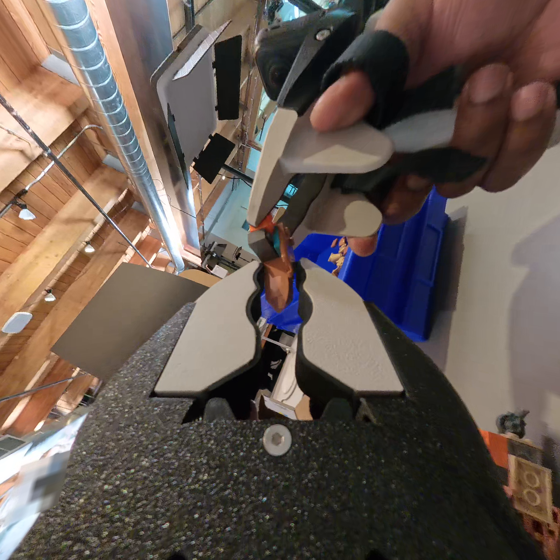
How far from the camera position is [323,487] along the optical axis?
0.142 ft

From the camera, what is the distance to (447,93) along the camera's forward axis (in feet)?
0.354

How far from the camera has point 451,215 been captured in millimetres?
324

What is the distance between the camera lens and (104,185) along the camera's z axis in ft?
10.544

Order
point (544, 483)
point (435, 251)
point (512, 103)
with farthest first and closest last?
1. point (435, 251)
2. point (544, 483)
3. point (512, 103)

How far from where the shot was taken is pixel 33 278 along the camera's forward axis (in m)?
2.760

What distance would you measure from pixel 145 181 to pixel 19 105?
44.69 inches

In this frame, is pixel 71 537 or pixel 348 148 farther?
pixel 348 148

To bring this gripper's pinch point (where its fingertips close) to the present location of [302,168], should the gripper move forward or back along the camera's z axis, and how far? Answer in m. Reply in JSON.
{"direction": "back", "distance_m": 0.033}

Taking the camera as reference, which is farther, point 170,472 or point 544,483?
point 544,483

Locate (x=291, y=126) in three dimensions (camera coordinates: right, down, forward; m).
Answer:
(0.005, -0.071, 0.109)

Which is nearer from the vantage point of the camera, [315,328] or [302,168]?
[315,328]

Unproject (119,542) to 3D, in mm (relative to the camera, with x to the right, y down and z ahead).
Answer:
(-26, 42, 38)

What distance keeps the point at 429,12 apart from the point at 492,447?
0.227 m

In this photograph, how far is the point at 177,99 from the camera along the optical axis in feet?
1.726

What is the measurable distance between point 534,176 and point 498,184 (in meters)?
0.191

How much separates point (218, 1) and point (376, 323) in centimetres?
601.0

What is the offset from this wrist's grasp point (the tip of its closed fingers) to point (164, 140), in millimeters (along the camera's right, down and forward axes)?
(-1605, -1938, 3134)

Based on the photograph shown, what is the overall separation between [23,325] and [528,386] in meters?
4.106

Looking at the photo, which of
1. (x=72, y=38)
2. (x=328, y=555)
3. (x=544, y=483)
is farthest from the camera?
(x=72, y=38)

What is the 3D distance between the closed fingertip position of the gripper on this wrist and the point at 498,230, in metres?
0.258

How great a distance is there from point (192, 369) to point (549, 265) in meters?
0.278

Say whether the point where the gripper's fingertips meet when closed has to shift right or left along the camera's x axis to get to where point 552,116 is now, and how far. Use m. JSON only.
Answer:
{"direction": "right", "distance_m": 0.117}

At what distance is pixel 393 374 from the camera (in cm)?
6.7

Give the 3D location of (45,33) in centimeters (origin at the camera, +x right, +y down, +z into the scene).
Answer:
(-198.2, -208.8, 198.7)

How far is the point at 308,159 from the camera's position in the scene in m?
0.109

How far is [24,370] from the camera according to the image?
347.5 centimetres
